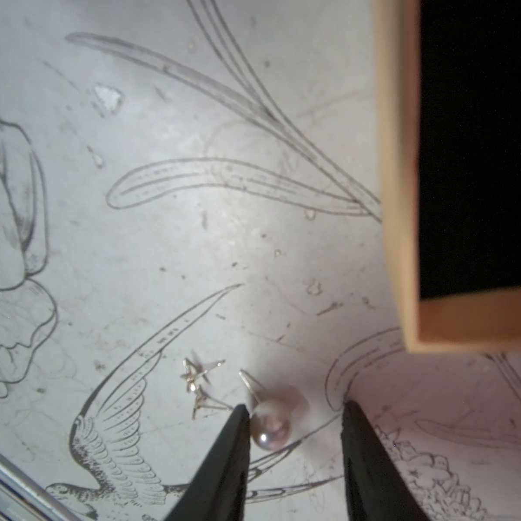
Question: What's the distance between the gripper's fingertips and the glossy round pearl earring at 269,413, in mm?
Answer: Around 9 mm, I'd say.

